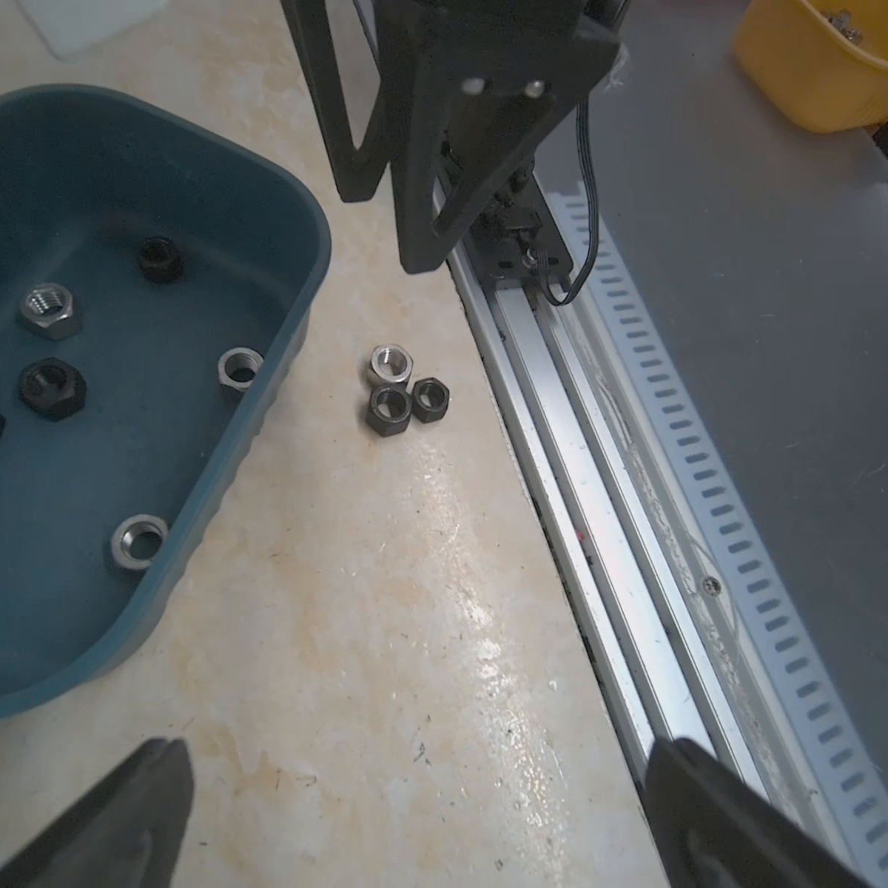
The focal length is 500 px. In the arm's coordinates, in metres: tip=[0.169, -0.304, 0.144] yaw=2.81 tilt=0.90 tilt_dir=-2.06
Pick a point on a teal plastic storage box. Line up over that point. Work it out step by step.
Teal plastic storage box: pixel (320, 246)
Going straight down, the gripper lands at: (346, 727)
Error right in the picture ~ -0.024 m
Error up in the picture ~ 0.187 m
Picture right, in the arm's axes = (cos(yaw), sin(yaw)) = (cos(2.81), sin(2.81)) = (-0.946, 0.326)
Picture up, in the arm's axes = (-sin(yaw), cos(yaw)) = (-0.326, -0.946)
Move = error right * picture right + error up * picture up = -0.024 * (-0.946, 0.326) + 0.187 * (-0.326, -0.946) = (-0.038, -0.185) m
Goal = tip + move = (0.169, -0.304) + (-0.038, -0.185) = (0.131, -0.489) m
Length of the move = sqrt((-0.038)**2 + (-0.185)**2) = 0.189 m
Lined up to begin with (within 0.02 m)? 0.189 >= 0.02, so no
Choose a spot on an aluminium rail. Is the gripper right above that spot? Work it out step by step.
Aluminium rail: pixel (562, 460)
Going straight down, the gripper lands at: (346, 727)
Error right in the picture ~ 0.120 m
Error up in the picture ~ 0.128 m
Picture right, in the arm's axes = (cos(yaw), sin(yaw)) = (cos(2.81), sin(2.81)) = (-0.946, 0.326)
Picture up, in the arm's axes = (-sin(yaw), cos(yaw)) = (-0.326, -0.946)
Move = error right * picture right + error up * picture up = 0.120 * (-0.946, 0.326) + 0.128 * (-0.326, -0.946) = (-0.155, -0.082) m
Goal = tip + move = (0.169, -0.304) + (-0.155, -0.082) = (0.014, -0.386) m
Length of the move = sqrt((-0.155)**2 + (-0.082)**2) = 0.175 m
Lined up (within 0.02 m)? 0.175 >= 0.02, so no
